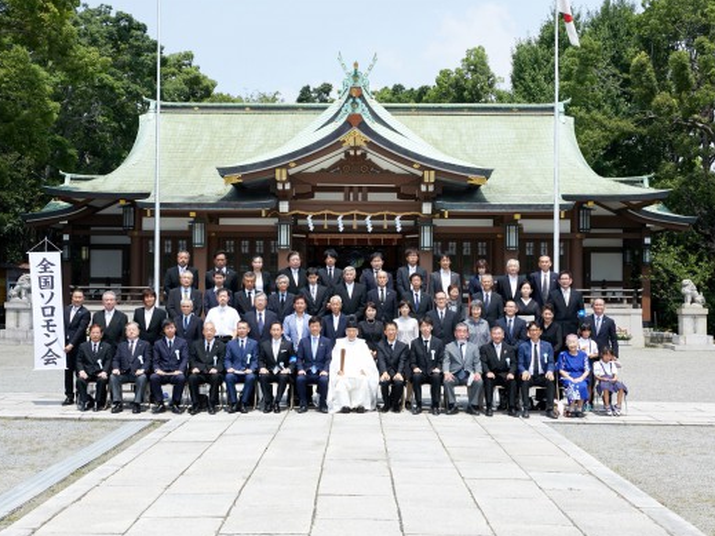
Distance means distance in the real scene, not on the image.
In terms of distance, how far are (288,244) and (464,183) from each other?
4884mm

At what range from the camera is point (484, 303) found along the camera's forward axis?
1244 centimetres

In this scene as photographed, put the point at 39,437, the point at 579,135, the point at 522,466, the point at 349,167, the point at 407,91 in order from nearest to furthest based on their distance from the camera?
the point at 522,466 < the point at 39,437 < the point at 349,167 < the point at 579,135 < the point at 407,91

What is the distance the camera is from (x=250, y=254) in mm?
24192

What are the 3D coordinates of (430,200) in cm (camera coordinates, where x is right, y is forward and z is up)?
(190, 2214, 176)

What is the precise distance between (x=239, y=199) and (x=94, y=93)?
51.9 ft

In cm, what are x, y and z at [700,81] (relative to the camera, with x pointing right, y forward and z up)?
(1217, 3023, 660)

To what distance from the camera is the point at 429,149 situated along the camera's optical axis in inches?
934

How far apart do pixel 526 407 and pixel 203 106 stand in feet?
65.1

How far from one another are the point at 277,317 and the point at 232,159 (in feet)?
48.1

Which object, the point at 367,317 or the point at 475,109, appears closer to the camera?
the point at 367,317

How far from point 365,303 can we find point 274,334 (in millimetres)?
1870

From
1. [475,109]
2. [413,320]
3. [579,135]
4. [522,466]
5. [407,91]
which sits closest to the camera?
[522,466]

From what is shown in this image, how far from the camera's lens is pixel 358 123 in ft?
68.5

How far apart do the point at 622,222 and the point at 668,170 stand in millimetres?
6876

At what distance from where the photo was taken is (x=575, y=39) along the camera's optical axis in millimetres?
18790

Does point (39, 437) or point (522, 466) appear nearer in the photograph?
point (522, 466)

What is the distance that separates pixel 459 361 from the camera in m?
11.3

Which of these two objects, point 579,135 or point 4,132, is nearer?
point 4,132

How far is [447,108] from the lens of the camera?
28399 mm

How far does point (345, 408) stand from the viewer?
1107 cm

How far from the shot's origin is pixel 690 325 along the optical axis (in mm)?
23459

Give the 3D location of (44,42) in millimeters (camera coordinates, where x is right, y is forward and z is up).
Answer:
(-9021, 24399, 6517)
